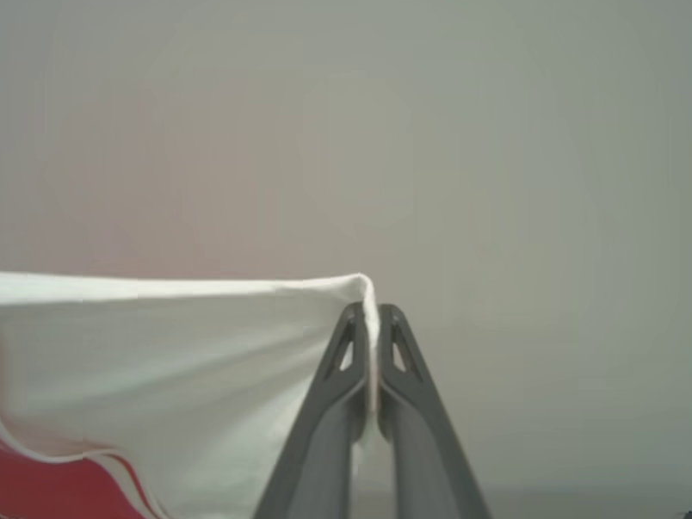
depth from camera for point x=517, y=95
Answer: ~9.4 inches.
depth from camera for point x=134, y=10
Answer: ~9.4 inches.
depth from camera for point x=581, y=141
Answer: ~9.8 inches.
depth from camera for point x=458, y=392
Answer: ~13.9 inches.
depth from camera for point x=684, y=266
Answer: ~11.0 inches.
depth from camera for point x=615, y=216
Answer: ~10.5 inches.
